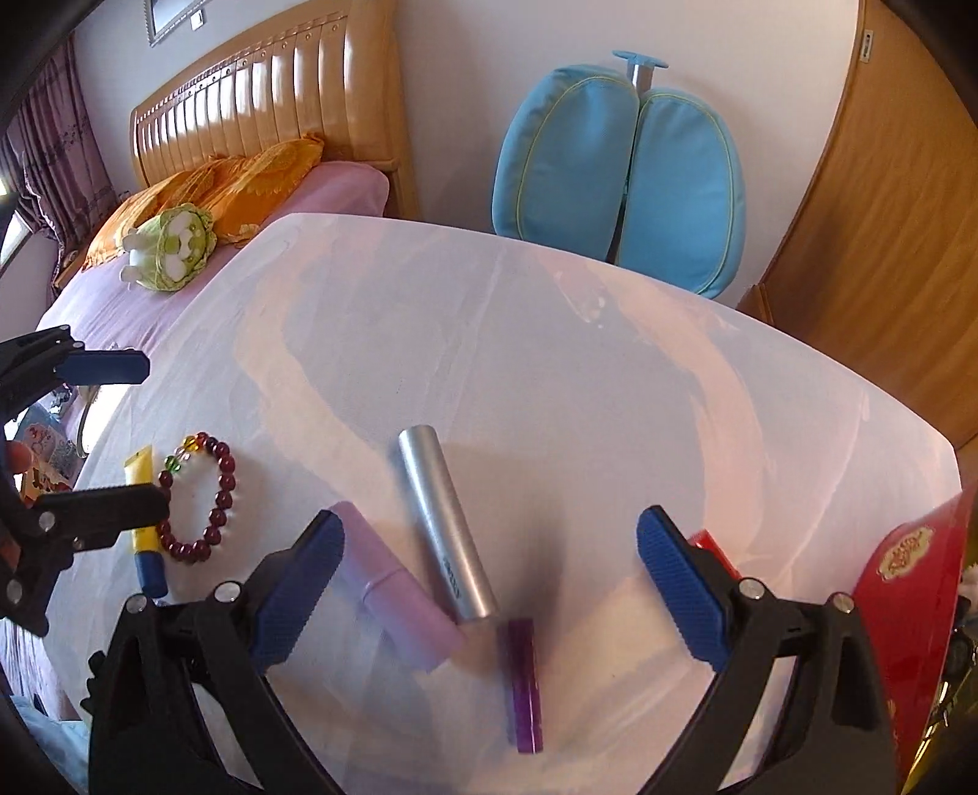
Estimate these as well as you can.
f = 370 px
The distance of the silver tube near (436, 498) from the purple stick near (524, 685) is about 8 cm.
